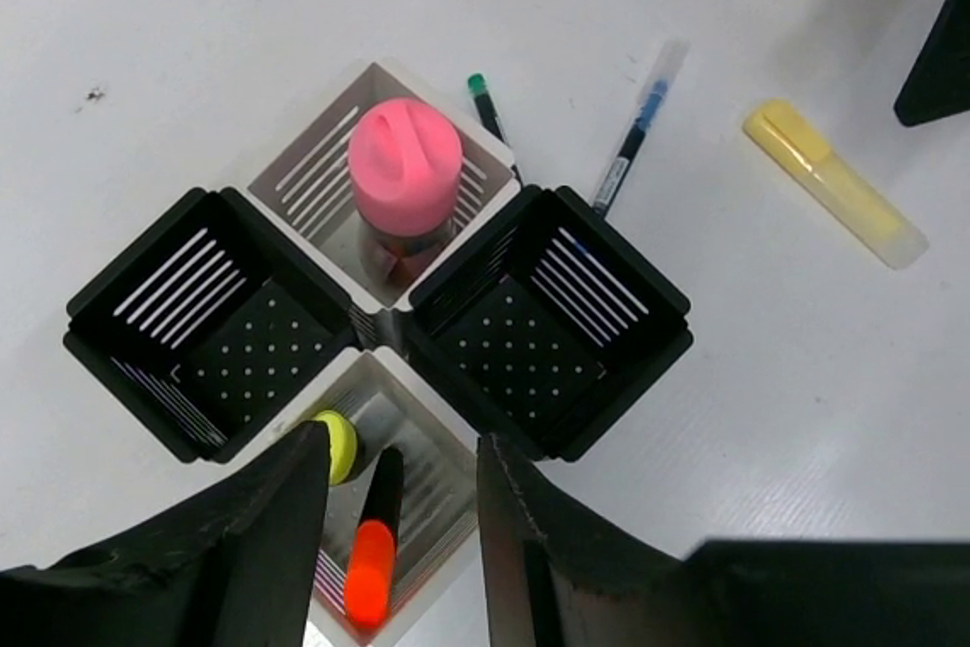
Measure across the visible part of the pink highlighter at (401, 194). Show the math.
Real size ≈ 3.7 cm
Edge pixels: (354, 194), (456, 194)
Apparent size = 456 - 354 = 102 px
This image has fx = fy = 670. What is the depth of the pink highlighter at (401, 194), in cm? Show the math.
Distance = focal length · real size / apparent size = 670 · 3.7 / 102 = 24.3 cm
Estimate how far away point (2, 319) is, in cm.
35.3
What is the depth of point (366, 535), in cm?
26.3
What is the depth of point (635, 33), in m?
0.39
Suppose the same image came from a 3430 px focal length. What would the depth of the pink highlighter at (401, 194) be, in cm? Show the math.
Distance = focal length · real size / apparent size = 3430 · 3.7 / 102 = 124.4 cm
